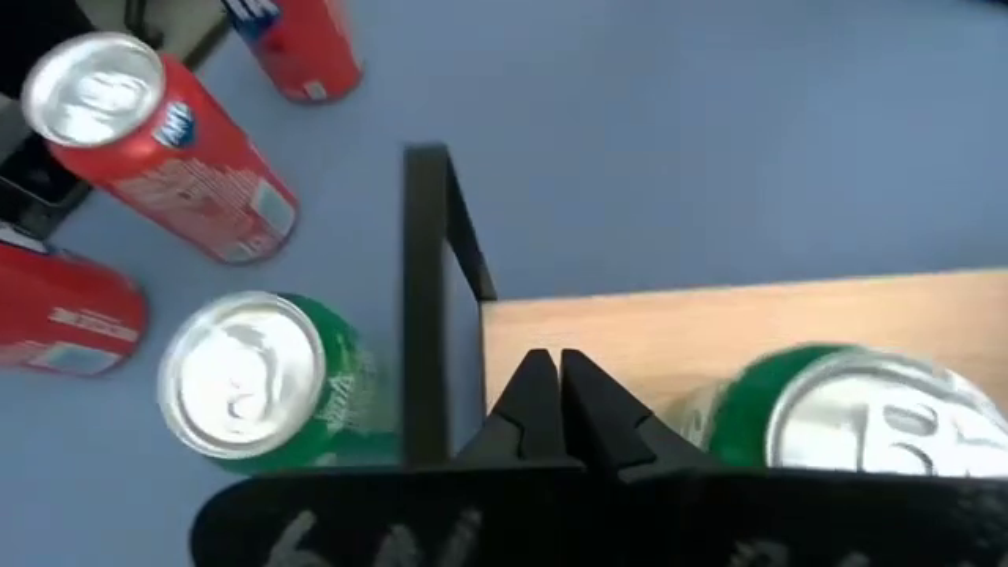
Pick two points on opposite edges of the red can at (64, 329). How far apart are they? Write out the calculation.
Physical size ≈ 6.1 cm
Edges: (59, 372), (75, 255)
Size in pixels = √((75 - 59)² + (372 - 255)²) = 118 px
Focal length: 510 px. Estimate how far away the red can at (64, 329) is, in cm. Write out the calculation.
Distance = focal length · physical size / size in pixels = 510 · 6.1 / 118 = 26.4 cm
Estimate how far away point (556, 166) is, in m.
0.327
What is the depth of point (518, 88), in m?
0.347
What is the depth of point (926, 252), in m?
0.302
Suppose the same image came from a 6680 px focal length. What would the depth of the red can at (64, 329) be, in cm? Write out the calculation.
Distance = focal length · physical size / size in pixels = 6680 · 6.1 / 118 = 345.3 cm
